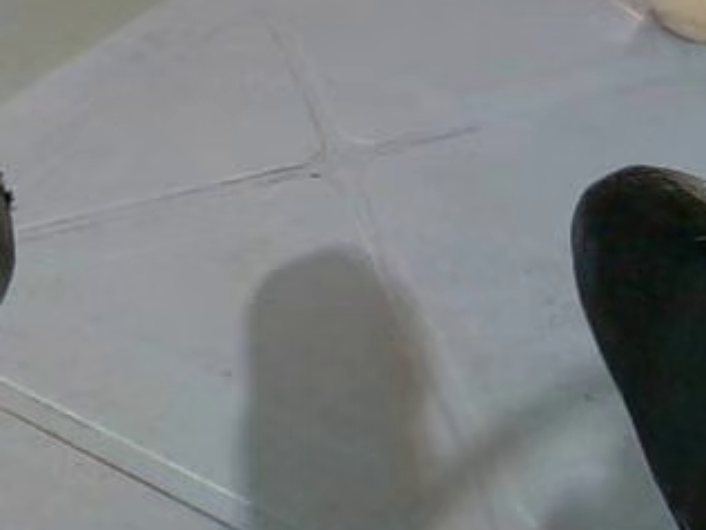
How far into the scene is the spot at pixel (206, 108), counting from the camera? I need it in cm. 24.5 cm.
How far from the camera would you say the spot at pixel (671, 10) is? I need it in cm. 25.4 cm.
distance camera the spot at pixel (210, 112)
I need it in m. 0.243 m.
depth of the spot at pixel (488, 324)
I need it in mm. 184 mm.
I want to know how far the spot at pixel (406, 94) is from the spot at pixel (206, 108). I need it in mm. 55 mm.
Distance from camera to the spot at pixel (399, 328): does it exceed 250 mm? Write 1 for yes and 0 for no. 0
